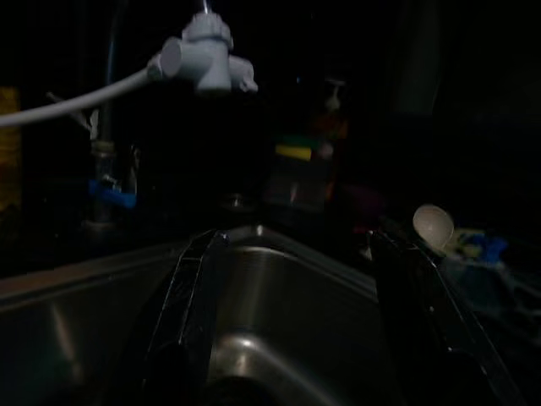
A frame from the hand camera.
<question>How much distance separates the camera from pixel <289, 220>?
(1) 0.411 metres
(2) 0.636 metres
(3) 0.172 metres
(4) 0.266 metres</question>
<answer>(2) 0.636 metres</answer>
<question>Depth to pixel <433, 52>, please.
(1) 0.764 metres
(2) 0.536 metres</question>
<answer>(1) 0.764 metres</answer>
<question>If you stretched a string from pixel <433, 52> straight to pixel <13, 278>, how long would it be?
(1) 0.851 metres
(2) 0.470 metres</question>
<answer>(1) 0.851 metres</answer>
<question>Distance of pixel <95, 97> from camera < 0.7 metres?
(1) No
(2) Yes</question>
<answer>(2) Yes</answer>
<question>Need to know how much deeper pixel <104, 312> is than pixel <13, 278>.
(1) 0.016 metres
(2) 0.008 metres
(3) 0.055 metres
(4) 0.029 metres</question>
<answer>(3) 0.055 metres</answer>
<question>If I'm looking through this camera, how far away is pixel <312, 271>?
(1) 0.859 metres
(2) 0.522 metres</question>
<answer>(2) 0.522 metres</answer>
